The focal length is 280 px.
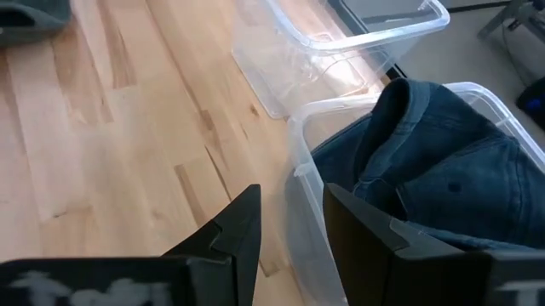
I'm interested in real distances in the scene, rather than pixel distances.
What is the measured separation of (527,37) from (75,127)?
3.848 m

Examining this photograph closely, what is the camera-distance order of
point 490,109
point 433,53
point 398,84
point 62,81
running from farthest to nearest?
point 433,53, point 62,81, point 490,109, point 398,84

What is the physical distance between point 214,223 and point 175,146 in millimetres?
286

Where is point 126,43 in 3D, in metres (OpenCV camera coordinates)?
(-0.208, -0.156, 0.395)

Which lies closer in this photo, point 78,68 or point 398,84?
point 398,84

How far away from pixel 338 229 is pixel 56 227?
11.47 inches

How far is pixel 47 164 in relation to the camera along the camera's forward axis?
0.956ft

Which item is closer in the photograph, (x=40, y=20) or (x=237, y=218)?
(x=237, y=218)

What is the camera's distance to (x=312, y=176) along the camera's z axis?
0.195 metres

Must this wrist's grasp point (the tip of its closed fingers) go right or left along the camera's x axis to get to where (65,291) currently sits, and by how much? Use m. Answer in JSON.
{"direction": "left", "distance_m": 0.038}

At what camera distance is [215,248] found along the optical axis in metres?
0.060

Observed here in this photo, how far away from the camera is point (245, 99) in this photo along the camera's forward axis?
40.2 cm

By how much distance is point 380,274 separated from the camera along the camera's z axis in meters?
0.068

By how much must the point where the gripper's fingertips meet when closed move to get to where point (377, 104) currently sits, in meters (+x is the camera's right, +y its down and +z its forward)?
(0.081, -0.059, 0.129)

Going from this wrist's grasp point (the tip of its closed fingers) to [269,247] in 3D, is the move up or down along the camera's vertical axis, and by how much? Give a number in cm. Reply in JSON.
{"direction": "down", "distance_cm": 8.9}

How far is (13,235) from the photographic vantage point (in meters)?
0.254

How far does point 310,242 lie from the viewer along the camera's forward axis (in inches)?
12.72

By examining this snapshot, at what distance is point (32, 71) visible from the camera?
0.337 m

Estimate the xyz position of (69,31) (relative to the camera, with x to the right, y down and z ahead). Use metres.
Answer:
(-0.279, -0.167, 0.380)

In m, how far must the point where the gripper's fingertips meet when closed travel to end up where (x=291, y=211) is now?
0.233

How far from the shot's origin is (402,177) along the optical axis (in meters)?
0.258

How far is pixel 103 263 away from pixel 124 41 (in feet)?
1.457

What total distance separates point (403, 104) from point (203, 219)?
0.231 m

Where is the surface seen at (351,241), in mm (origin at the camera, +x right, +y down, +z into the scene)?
(25, 28, 85)

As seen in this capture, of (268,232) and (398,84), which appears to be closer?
(398,84)

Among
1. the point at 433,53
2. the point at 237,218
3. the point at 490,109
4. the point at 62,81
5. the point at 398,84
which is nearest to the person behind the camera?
the point at 237,218

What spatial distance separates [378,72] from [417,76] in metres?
1.804
